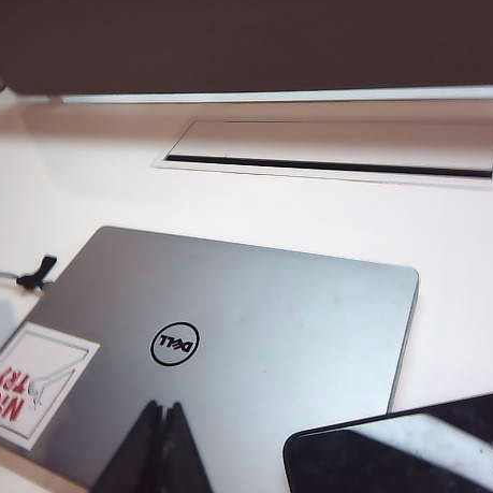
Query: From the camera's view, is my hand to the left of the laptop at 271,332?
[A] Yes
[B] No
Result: [A] Yes
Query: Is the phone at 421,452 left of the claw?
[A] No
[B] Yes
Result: [A] No
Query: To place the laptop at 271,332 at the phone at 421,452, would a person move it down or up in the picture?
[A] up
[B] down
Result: [B] down
